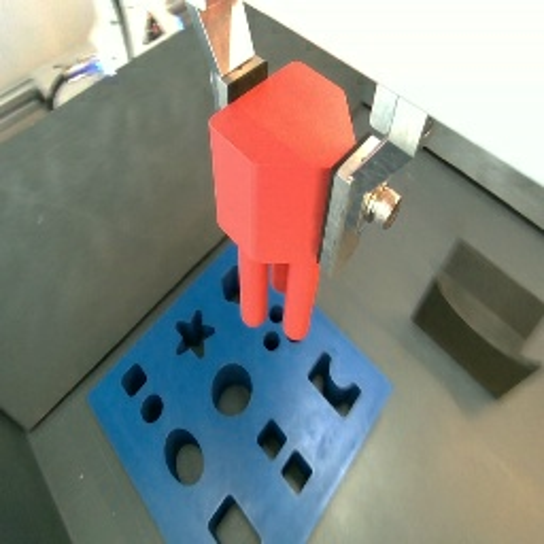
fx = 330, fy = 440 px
what depth is pixel (355, 447) at
Roughly is fine. Don't use digits.
Answer:
thirty-two centimetres
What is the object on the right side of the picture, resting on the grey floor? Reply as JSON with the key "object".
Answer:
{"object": "dark grey block with a curved cutout"}
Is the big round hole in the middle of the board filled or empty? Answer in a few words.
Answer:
Empty
closer to camera: pixel (296, 321) or the blue board located at (372, 406)?
Answer:
pixel (296, 321)
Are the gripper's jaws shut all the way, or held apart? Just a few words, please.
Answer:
Held apart, gripping an object
Are the camera and pixel (253, 319) more than 8 centimetres apart? Yes or no?
Answer:
yes
